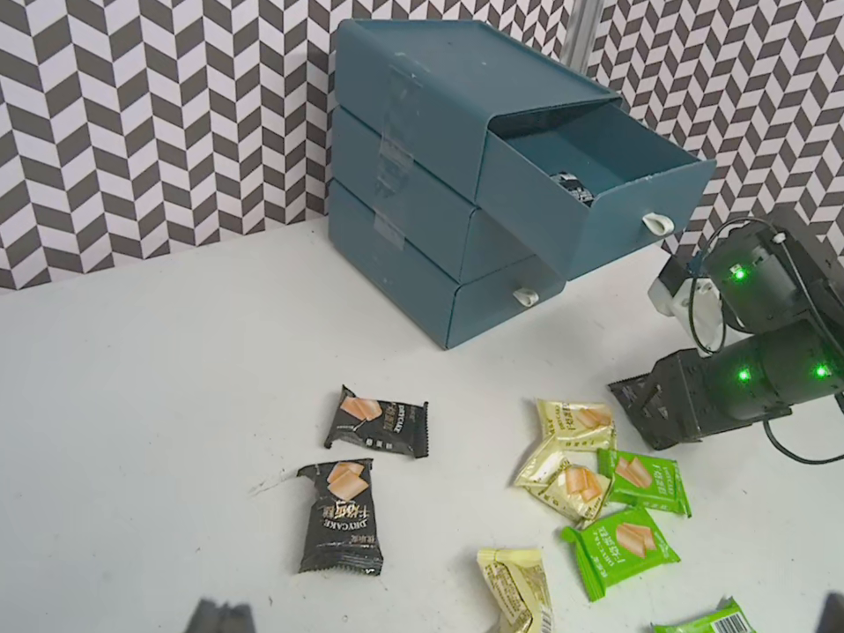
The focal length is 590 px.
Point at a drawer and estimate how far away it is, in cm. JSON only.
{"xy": [412, 201], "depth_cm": 53.7}
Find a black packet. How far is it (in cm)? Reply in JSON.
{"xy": [377, 425], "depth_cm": 48.0}
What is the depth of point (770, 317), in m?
0.40
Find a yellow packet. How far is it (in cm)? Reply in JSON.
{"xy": [576, 421], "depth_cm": 52.9}
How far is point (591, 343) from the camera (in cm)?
64.0
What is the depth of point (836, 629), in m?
0.08
